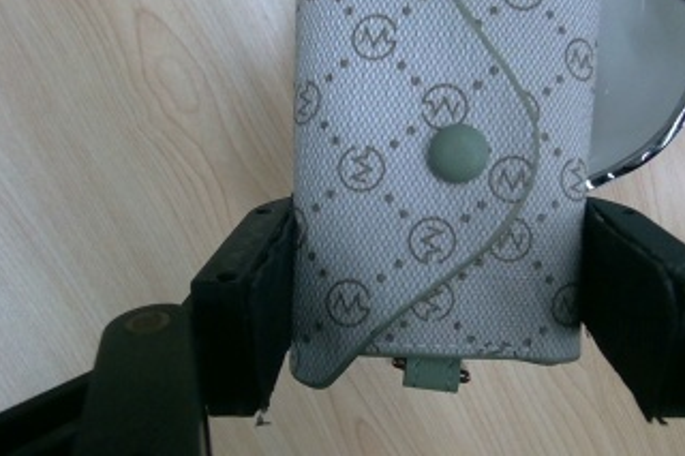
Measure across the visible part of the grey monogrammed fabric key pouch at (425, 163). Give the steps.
True span: about 5.4 cm
Opposite edges: (297, 162), (586, 166)
Span in the image = sqrt((586 - 297)^2 + (166 - 162)^2) = 289 px
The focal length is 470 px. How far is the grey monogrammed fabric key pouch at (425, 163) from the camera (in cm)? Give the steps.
Distance from the camera = focal length * true span / span in the image = 470 * 5.4 / 289 = 8.8 cm
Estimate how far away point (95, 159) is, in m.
0.190
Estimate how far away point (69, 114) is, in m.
0.185
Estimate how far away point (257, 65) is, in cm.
20.4
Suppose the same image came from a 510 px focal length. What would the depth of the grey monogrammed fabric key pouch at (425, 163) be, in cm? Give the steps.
Distance from the camera = focal length * true span / span in the image = 510 * 5.4 / 289 = 9.5 cm
